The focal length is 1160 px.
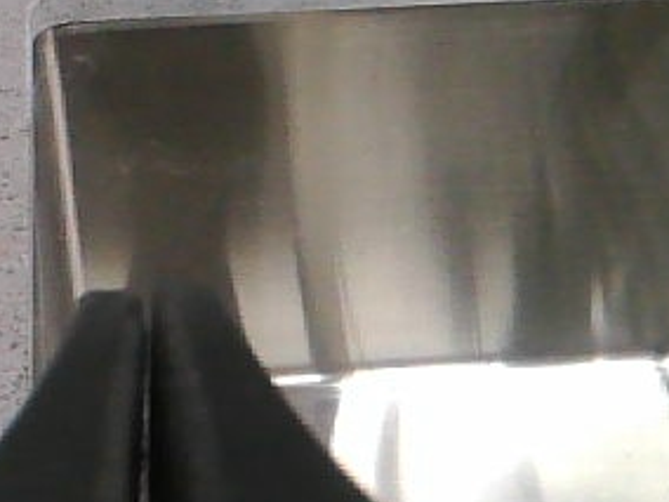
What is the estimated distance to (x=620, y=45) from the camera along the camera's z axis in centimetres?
50.3

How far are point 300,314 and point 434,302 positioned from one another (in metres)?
0.07

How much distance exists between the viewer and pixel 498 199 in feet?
1.80

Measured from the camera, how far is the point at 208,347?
0.10m

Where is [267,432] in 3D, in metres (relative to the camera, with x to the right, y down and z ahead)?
(-0.005, 0.014, 0.091)

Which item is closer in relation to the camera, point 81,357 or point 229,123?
point 81,357

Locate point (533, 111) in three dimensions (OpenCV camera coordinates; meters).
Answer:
(0.084, -0.060, 0.514)

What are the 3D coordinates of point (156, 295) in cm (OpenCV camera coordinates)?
(-1.7, 0.5, 11.5)

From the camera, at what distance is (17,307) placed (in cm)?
28.6

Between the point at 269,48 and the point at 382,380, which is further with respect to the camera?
the point at 382,380

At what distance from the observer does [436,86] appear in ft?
1.62

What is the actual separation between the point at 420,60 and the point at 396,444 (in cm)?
18.4

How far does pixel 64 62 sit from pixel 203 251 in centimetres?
12.6

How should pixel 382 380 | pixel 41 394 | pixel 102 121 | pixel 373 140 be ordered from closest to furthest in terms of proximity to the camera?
1. pixel 41 394
2. pixel 102 121
3. pixel 373 140
4. pixel 382 380

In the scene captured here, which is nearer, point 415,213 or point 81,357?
point 81,357

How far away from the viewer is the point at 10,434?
0.287 feet

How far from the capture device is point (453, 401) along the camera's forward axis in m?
0.58

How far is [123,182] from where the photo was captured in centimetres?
46.8

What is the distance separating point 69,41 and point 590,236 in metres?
0.27

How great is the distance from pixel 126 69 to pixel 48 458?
37.3 centimetres

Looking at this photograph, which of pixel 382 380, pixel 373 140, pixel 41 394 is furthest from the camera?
pixel 382 380

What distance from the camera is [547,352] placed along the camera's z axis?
598mm

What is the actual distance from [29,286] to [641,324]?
0.39 m
